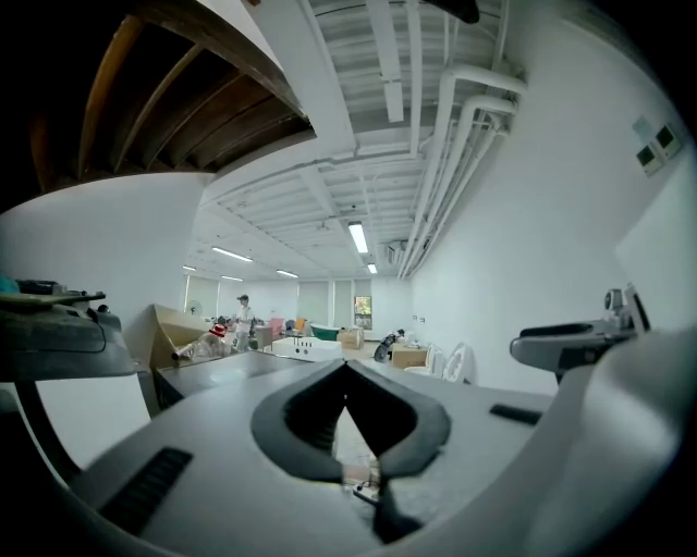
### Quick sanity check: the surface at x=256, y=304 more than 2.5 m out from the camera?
Yes.

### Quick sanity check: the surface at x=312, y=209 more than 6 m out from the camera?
No.

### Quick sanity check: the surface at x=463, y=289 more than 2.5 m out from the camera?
No.

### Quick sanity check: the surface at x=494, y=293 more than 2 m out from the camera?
No.

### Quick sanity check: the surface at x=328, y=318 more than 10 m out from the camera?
No.

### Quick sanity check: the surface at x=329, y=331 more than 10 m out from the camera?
No.

